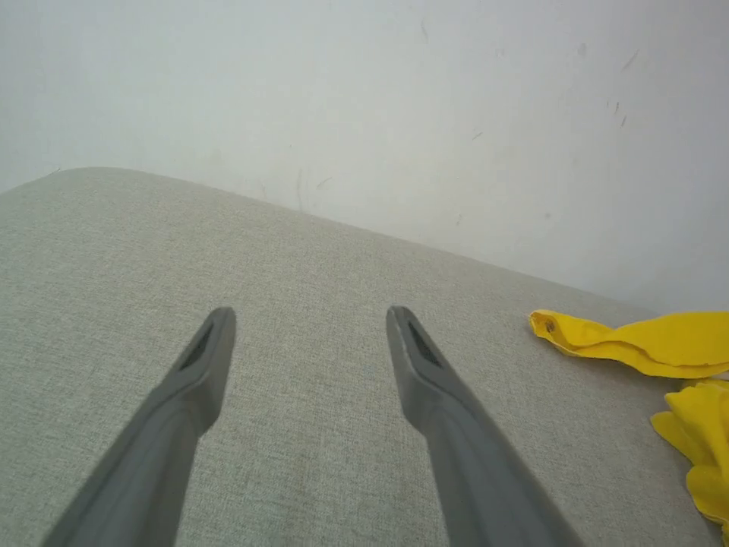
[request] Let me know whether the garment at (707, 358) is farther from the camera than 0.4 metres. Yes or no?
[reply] no
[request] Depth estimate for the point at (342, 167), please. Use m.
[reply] That's 0.568 metres.
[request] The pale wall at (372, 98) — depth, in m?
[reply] Somewhere near 0.515 metres.
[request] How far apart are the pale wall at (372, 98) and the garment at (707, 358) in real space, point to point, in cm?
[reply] Looks like 44.8 centimetres.
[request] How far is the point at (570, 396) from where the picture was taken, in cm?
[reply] The camera is 28.2 centimetres from the point at (570, 396).
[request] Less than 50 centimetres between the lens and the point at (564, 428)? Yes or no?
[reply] yes
